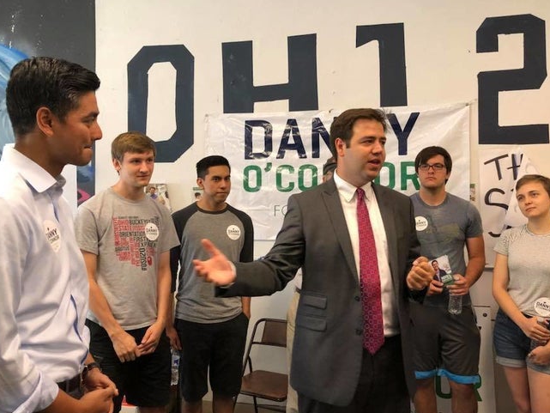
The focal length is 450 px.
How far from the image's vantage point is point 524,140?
302cm

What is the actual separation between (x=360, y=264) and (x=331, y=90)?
6.54 ft

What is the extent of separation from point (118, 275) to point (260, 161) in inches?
62.0

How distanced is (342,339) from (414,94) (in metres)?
2.19

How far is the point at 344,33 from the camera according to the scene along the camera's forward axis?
325cm

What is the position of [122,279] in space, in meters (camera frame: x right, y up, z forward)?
(-0.72, -0.34, 2.11)

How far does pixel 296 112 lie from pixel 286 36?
58cm

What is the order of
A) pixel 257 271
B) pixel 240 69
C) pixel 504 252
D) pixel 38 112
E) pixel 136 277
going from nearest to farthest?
pixel 38 112 → pixel 257 271 → pixel 136 277 → pixel 504 252 → pixel 240 69

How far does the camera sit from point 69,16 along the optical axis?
366 cm

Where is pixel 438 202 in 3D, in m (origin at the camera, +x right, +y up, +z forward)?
(0.99, 0.03, 2.73)

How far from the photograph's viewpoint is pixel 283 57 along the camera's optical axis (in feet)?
11.0

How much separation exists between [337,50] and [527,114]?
1367mm

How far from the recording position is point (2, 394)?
92cm

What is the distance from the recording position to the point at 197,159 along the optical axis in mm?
3499

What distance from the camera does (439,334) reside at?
2.57m

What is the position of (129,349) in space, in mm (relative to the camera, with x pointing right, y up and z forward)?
(-649, -637, 2005)

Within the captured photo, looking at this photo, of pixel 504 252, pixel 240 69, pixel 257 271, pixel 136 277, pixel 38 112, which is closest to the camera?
pixel 38 112

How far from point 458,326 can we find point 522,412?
556mm

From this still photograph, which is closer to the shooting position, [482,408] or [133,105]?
[482,408]

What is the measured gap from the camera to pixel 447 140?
10.2 feet

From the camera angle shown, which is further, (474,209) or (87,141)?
(474,209)

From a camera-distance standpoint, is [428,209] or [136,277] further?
[428,209]

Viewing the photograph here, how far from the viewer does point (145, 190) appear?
3474 millimetres
